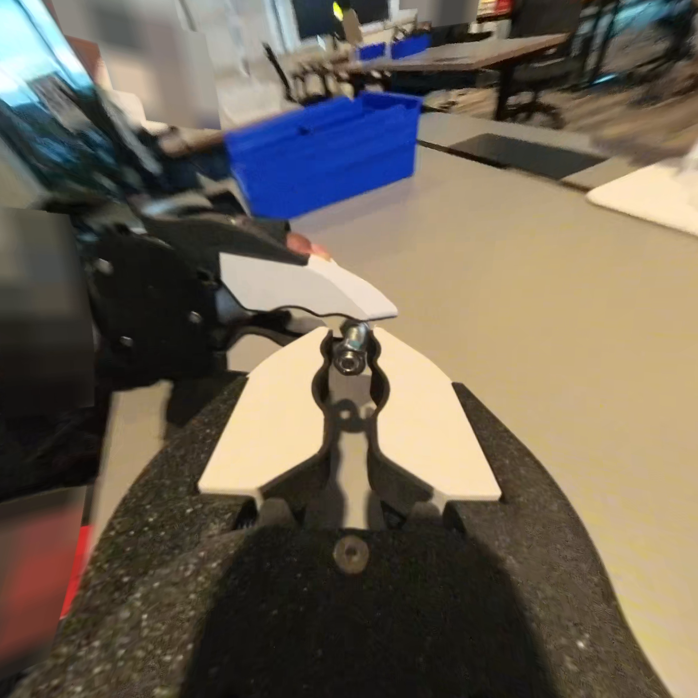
Checking: how far is the bolt located at (351, 353) from my camera right now in inches? Just the number.

5.3

Which of the point at (19, 5) and the point at (520, 565) is at the front, depth-wise?

point at (520, 565)

Quick sanity check: the point at (415, 377) more than 2 inches out from the camera? Answer yes or no.

Yes

How far away does the point at (121, 428) sit from the point where this was shot in inches? Just the number.

9.9

Find the distance between the point at (79, 100) and the camera. Measure in inches. Just the number.

68.5

Using depth, how far is the bolt located at (351, 353) from the point at (638, 445) in inches? Just the number.

7.1

How far is the point at (638, 445) from where the picture was taken in inches? Just the number.

6.7

